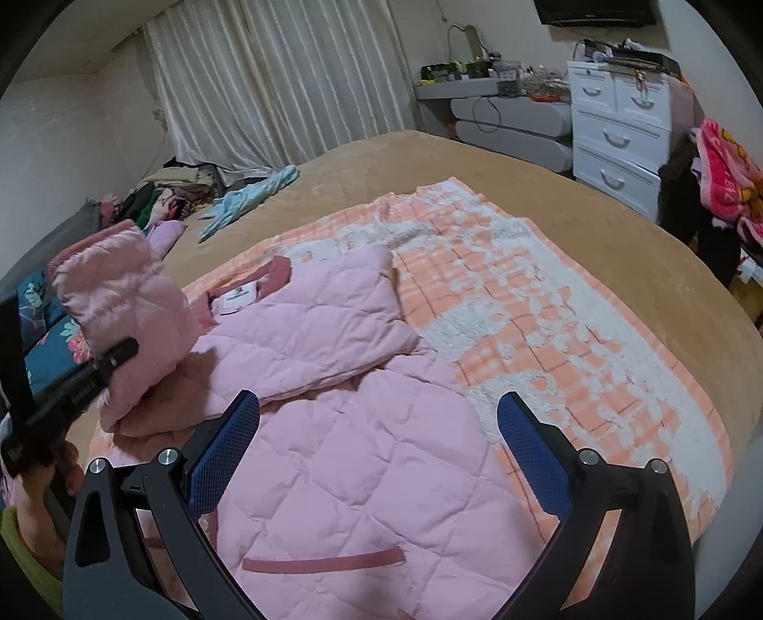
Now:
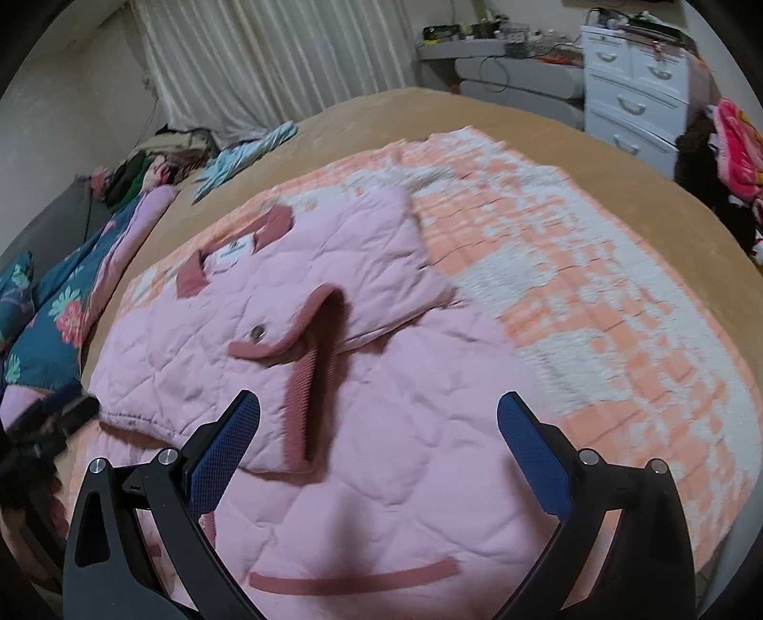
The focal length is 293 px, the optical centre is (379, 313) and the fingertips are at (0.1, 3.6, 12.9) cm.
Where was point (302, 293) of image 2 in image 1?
[295, 341]
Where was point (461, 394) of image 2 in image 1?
[412, 423]
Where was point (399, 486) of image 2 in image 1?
[361, 490]
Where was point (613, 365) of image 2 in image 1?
[553, 400]
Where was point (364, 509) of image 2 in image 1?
[334, 507]
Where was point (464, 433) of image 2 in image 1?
[412, 452]
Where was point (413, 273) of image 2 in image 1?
[383, 326]
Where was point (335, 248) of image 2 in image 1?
[323, 303]
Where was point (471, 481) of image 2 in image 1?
[415, 488]
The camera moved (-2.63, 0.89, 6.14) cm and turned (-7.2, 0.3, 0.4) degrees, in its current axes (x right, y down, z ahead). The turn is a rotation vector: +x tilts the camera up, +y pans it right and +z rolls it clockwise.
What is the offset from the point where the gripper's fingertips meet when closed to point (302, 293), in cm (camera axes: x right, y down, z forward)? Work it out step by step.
Match in image 1: (295, 341)
Lens distortion: too large to triangulate
Estimated depth ≈ 21.5 cm
Right of the camera ≈ -5.8 cm
Down from the camera ≈ -1.5 cm
From the fingertips = (right, down, depth) - fingertips = (-5.8, -1.5, 21.5) - (0.1, 3.6, 12.9) = (-5.9, -5.1, 8.6) cm
If I closed now, would that point be between the fingertips? no
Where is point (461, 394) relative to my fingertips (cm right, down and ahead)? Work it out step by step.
Match in image 1: (412, 423)
Lens distortion: small
Corrected for the turn = (412, 423) rotated by (7.2, -0.3, -0.4) degrees = (410, 382)
Shift in x = 410 - 461 = -51 px
Pixels from centre = 410 - 379 = 31 px
Depth = (focal length * move right - pixels from centre * move ahead) / shift = (293 * (-2.63) - 31 * 6.14) / (-51) = (-770.59 - 190.34) / (-51) = -960.93 / (-51) = 18.8 cm
Right of the camera ≈ 5.6 cm
Down from the camera ≈ 5.5 cm
From the fingertips = (right, down, depth) - fingertips = (5.6, 5.5, 18.8) - (0.1, 3.6, 12.9) = (5.5, 1.9, 5.9) cm
If I closed now, would that point be between the fingertips? no
